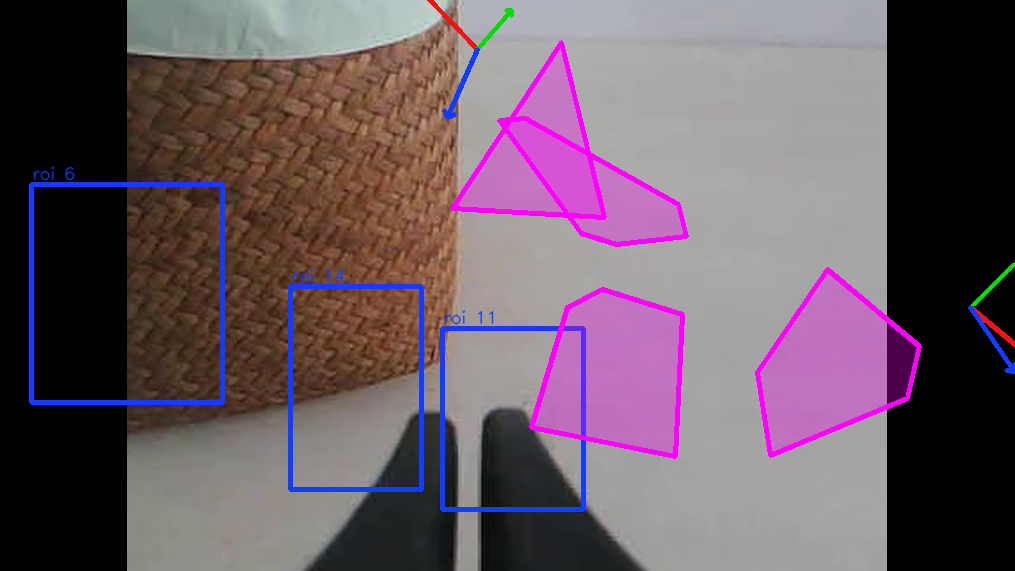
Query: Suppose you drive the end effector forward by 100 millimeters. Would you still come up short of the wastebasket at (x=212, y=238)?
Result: yes
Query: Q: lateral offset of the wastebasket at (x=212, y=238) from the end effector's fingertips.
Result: left: 83 millimeters
